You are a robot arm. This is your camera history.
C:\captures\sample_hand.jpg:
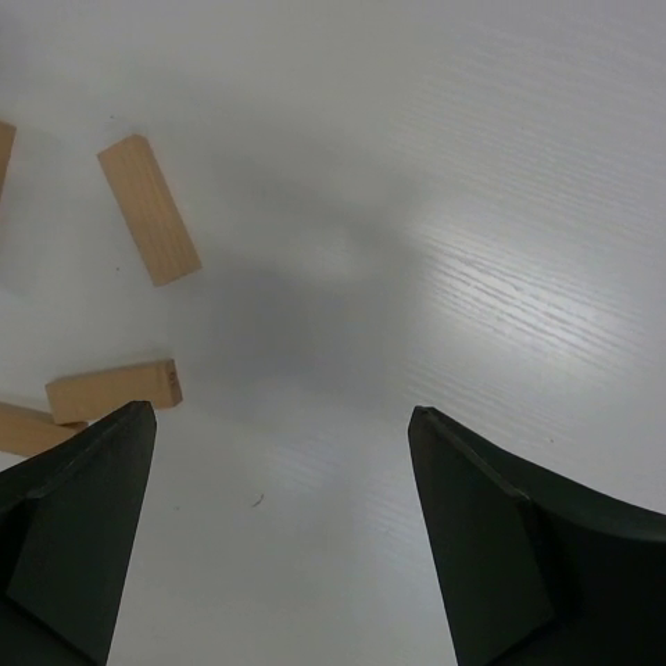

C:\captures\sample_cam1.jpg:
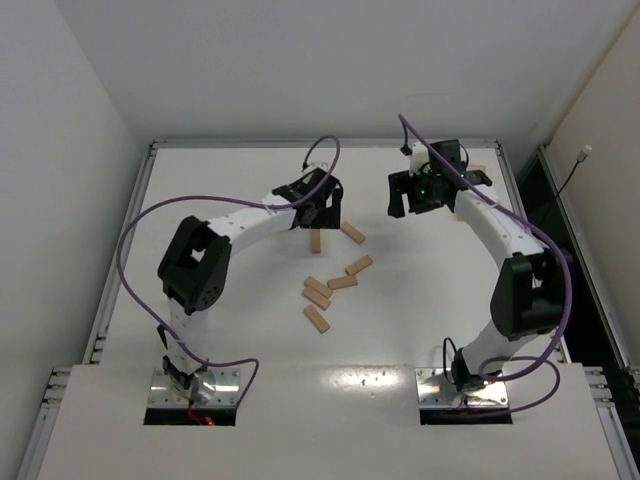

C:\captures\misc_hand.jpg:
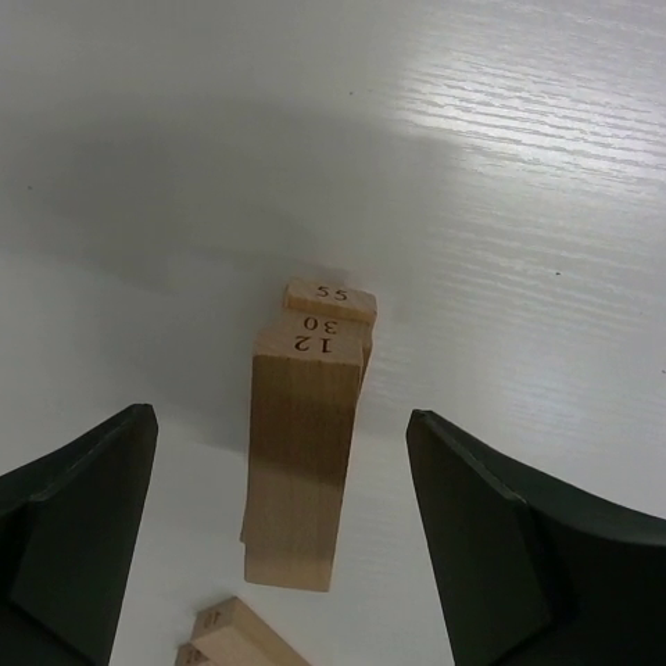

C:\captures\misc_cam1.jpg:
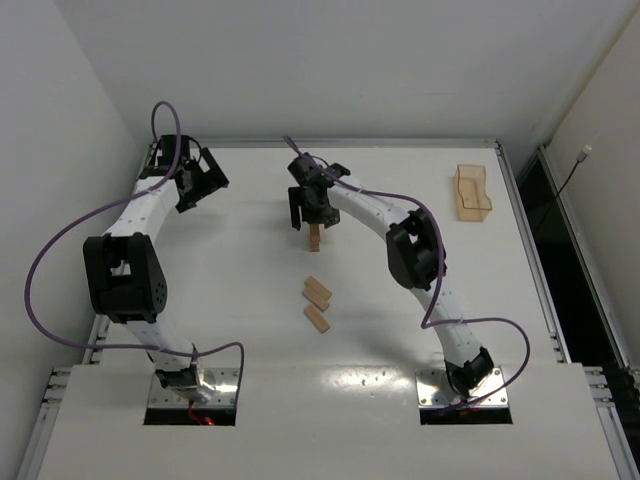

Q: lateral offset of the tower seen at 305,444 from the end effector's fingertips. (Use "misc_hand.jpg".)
Right by 7 millimetres
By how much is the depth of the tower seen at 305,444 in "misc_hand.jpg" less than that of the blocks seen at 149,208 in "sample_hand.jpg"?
149 millimetres
